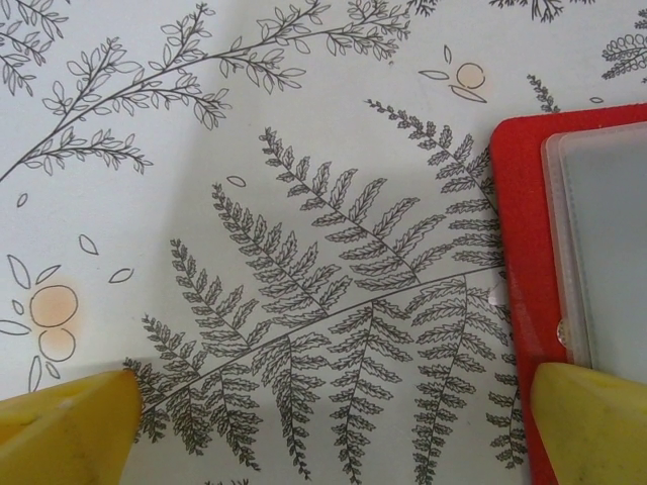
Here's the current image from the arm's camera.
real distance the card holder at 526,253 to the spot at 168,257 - 9.1 cm
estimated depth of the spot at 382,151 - 10.4 cm
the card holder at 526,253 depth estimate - 9.7 cm
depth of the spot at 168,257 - 10.3 cm
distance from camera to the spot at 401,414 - 9.9 cm
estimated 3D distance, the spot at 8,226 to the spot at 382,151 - 10.2 cm
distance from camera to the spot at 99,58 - 10.7 cm
